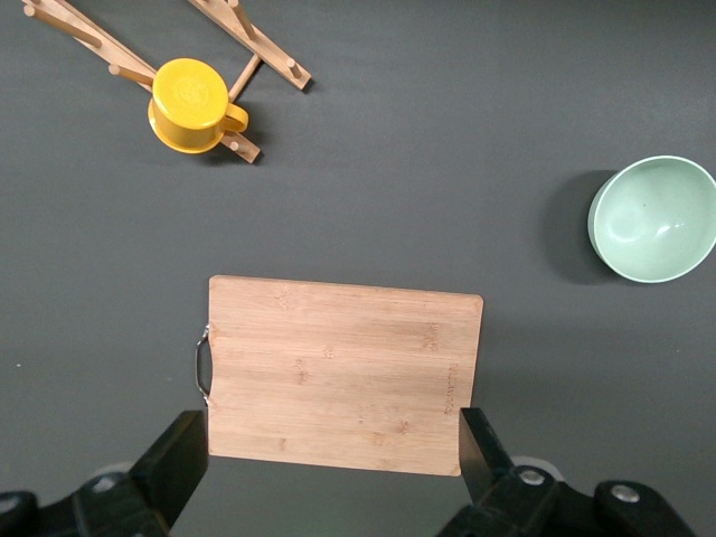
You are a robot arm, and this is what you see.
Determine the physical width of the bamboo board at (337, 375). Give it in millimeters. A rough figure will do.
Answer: 322
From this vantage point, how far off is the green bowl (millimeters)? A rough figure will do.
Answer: 499
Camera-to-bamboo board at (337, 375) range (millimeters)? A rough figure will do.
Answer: 539
